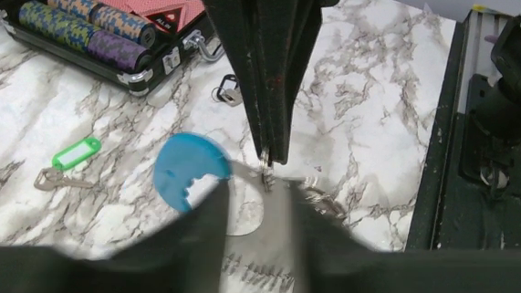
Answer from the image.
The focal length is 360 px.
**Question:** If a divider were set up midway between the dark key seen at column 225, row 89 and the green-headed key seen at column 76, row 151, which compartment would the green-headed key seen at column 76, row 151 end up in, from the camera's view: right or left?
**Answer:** left

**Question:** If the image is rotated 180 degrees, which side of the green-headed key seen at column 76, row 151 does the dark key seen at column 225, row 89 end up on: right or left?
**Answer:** left

